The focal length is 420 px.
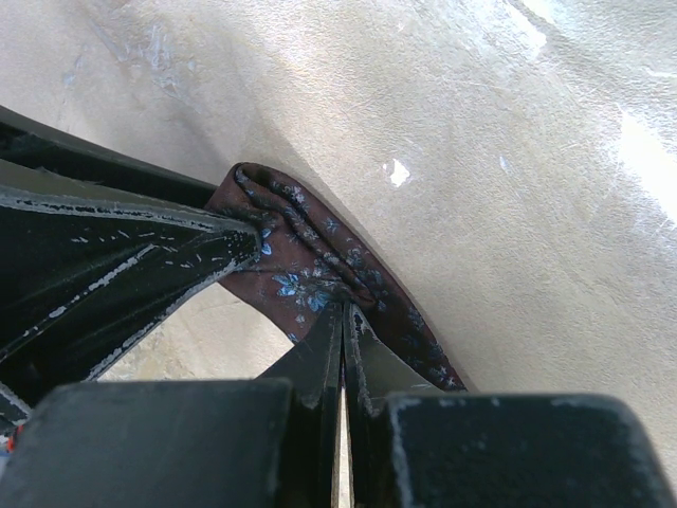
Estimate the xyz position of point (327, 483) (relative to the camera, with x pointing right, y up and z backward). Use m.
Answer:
(-0.003, -0.035, -0.065)

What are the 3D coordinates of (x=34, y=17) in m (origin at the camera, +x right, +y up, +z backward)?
(-0.141, 0.109, -0.186)

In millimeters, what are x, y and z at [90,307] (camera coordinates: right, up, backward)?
(-73, -13, -117)

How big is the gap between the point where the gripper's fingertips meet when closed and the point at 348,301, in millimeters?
7

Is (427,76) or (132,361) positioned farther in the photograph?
(132,361)

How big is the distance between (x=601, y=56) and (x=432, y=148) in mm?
49

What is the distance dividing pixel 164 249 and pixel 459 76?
0.330 feet

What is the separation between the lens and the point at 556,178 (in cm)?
11.8

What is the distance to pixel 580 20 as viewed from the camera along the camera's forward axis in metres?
0.106

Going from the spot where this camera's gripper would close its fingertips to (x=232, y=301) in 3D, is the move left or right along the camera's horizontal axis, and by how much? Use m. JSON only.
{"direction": "left", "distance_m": 0.049}

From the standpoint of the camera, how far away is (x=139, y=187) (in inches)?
5.04

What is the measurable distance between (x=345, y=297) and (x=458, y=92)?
7.5 cm

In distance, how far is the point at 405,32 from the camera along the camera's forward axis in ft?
0.406

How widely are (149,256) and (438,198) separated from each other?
3.53 inches

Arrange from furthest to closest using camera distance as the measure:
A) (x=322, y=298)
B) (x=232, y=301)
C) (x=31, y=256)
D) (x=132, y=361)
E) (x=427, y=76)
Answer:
(x=132, y=361) → (x=232, y=301) → (x=322, y=298) → (x=427, y=76) → (x=31, y=256)

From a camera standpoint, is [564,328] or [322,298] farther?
[322,298]

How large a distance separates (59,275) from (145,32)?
0.363 feet

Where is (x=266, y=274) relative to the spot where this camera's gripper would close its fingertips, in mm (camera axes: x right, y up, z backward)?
(-28, 13, -4)

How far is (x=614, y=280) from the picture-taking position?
119 millimetres

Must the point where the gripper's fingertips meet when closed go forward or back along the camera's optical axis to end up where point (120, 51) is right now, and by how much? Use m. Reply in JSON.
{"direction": "forward", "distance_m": 0.022}

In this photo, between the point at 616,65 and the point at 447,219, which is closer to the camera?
the point at 616,65

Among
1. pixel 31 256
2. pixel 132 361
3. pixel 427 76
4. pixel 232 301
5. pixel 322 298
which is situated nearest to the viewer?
pixel 31 256

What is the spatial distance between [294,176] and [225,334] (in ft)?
0.273

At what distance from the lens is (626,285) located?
11.8cm

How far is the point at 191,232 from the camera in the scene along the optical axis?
4.97 inches

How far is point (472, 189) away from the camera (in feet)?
0.422

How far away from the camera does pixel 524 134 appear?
0.118 m
